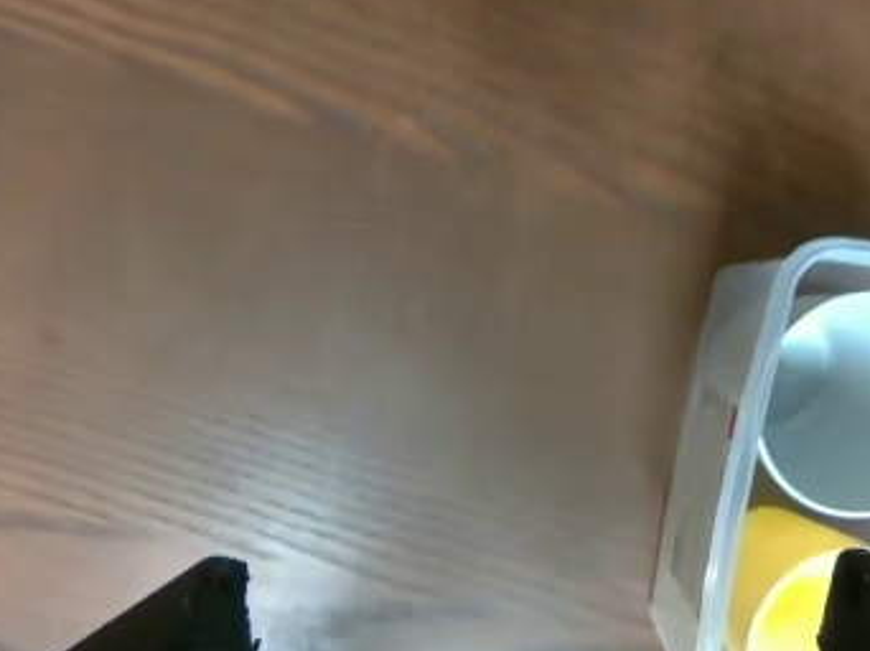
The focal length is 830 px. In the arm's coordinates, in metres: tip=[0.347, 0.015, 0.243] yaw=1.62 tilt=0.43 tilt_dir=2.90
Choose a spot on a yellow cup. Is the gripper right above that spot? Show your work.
Yellow cup: pixel (787, 545)
Spot straight below the gripper: (441, 354)
Offset right in the image: about 0.121 m
Offset up in the image: about -0.062 m
Image right, in the arm's axes = (cos(yaw), sin(yaw)) = (cos(1.62), sin(1.62)) = (-0.049, 0.999)
Image up, in the arm's axes = (-sin(yaw), cos(yaw)) = (-0.999, -0.049)
Move = offset right * image right + offset up * image up = 0.121 * (-0.049, 0.999) + (-0.062) * (-0.999, -0.049) = (0.056, 0.124) m
New position = tip + move = (0.347, 0.015) + (0.056, 0.124) = (0.403, 0.139) m
Length of the move = sqrt(0.056^2 + 0.124^2) = 0.136 m
Lined up (within 0.02 m)? 0.136 >= 0.02, so no
